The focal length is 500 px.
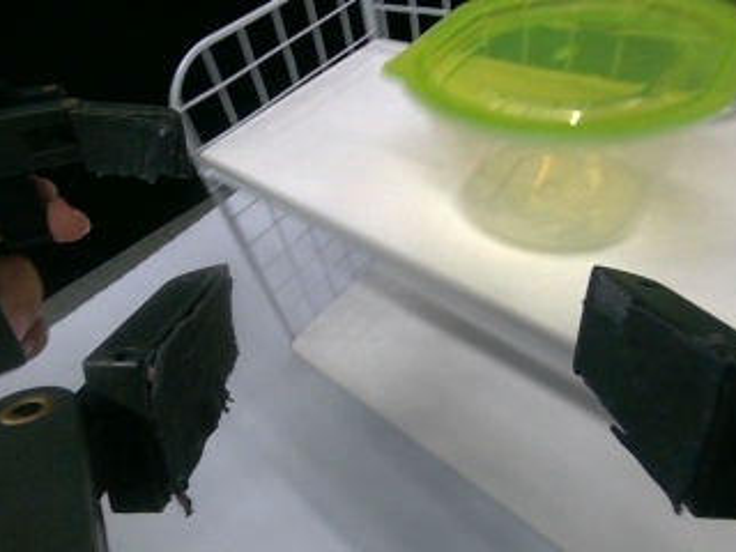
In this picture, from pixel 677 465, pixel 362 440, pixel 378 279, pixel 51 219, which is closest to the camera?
pixel 677 465

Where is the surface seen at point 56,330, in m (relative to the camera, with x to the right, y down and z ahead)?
(-0.309, 0.054, 0.486)

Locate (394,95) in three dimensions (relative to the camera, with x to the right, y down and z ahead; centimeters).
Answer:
(1.5, -10.1, 28.1)

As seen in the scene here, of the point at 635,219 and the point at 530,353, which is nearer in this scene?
the point at 635,219

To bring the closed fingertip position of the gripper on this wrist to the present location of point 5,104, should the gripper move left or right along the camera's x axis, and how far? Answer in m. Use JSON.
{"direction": "left", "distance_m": 0.130}

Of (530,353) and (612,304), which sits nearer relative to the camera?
(612,304)

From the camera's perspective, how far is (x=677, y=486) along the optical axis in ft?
0.245

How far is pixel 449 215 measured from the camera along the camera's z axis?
208mm

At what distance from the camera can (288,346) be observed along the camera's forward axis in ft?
1.394

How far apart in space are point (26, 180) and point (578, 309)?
0.198 m

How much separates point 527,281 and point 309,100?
0.593ft

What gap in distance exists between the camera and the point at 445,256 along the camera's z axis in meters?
0.193

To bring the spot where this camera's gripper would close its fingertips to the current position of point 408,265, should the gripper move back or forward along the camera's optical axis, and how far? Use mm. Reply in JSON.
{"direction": "forward", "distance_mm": 87}

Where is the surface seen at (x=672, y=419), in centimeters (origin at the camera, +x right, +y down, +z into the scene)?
(4.6, 2.2, 7.5)

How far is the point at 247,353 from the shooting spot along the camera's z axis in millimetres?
427

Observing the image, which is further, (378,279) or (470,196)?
(378,279)

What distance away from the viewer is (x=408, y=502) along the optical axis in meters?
0.325

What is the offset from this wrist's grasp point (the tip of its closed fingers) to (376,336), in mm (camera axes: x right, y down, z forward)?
(0, 42, 288)

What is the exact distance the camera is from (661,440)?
7.8 centimetres

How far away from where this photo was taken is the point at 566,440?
322 millimetres

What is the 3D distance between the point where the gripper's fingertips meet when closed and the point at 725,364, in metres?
0.062

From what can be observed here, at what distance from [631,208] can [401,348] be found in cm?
22.6

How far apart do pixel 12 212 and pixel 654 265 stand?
0.761ft

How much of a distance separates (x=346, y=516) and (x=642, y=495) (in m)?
0.180

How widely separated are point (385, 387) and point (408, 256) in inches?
7.64

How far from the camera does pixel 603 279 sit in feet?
0.298

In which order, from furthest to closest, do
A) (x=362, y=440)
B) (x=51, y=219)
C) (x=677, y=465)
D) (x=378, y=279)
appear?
(x=378, y=279) > (x=362, y=440) > (x=51, y=219) > (x=677, y=465)
